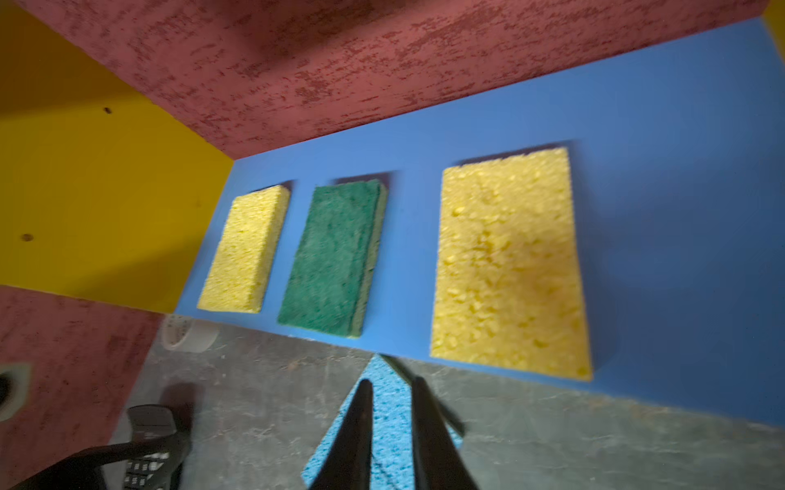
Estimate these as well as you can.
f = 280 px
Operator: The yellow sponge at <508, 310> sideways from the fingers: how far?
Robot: Approximately 6.6 centimeters right.
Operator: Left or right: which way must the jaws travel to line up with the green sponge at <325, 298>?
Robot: Left, that's it.
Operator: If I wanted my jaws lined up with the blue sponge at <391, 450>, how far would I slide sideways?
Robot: Estimate: 0.6 centimeters right.
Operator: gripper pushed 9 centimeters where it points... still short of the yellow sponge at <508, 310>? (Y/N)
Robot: N.
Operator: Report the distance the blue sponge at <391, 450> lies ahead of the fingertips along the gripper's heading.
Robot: The blue sponge at <391, 450> is 9.9 centimeters ahead.
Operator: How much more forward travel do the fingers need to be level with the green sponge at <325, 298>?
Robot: About 10.0 centimeters along the axis.
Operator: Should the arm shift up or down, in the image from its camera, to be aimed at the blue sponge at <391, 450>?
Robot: Needs to go down.
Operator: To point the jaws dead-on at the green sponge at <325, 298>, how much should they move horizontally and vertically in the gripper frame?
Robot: It's 4.3 centimeters left and 4.0 centimeters down in the gripper's frame.
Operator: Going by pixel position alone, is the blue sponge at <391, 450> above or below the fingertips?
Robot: In the 2D image, the blue sponge at <391, 450> is below the fingertips.
